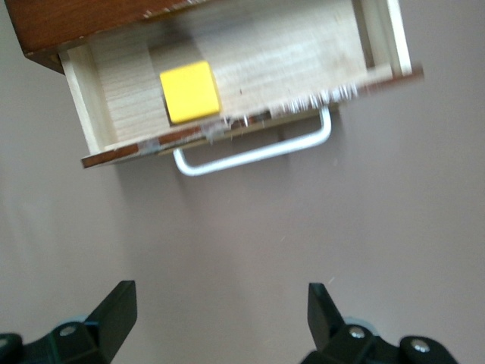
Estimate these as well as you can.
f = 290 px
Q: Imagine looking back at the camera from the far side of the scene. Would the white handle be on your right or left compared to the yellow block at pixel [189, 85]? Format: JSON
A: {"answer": "left"}
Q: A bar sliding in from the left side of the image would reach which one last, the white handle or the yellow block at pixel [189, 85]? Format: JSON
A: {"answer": "the white handle"}
